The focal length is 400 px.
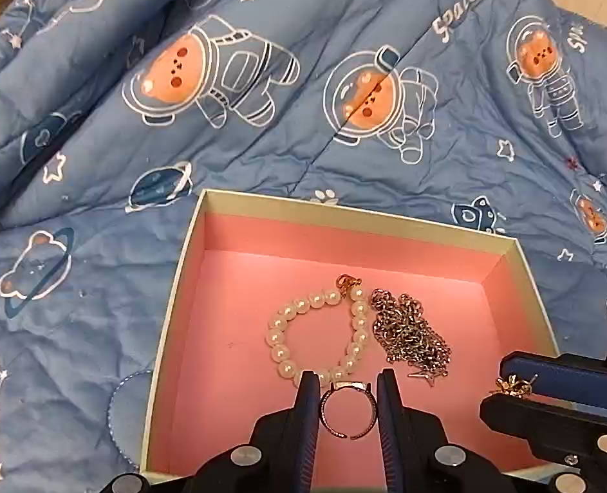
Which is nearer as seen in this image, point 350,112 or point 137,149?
point 137,149

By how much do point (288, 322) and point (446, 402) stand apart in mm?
102

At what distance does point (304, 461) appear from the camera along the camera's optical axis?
79 mm

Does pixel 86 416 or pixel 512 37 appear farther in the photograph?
pixel 512 37

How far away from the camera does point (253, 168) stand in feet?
0.926

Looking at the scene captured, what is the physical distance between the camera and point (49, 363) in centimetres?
17.0

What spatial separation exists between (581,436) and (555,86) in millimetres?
369

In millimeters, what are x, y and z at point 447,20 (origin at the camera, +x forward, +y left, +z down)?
(278, -114, -195)

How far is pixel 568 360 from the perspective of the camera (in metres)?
0.123

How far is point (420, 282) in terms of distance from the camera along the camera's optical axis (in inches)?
10.06

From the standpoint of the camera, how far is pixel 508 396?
0.116 metres

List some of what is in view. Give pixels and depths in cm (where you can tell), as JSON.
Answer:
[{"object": "pearl bracelet", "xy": [281, 344]}, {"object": "thin silver ring", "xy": [323, 411]}, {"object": "blue space-bear quilt", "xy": [286, 38], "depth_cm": 23.4}, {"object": "brooch", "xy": [511, 386]}]

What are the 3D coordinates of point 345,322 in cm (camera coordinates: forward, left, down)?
(22.5, -2.4, 4.4)

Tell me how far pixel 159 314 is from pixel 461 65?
1.018 ft

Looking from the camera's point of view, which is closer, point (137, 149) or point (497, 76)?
point (137, 149)

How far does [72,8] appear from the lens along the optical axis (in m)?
0.193

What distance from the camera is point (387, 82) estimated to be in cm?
28.4

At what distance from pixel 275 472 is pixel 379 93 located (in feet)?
0.908
